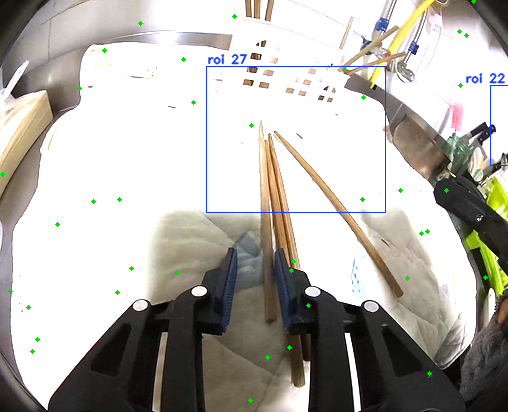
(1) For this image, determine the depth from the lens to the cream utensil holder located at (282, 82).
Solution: 22.7 cm or so.
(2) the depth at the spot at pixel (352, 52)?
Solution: The camera is 32.3 cm from the spot at pixel (352, 52).
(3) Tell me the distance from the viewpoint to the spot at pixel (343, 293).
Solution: Roughly 12.8 cm from the viewpoint.
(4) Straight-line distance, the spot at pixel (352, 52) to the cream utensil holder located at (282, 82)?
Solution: 30.0 cm or so.
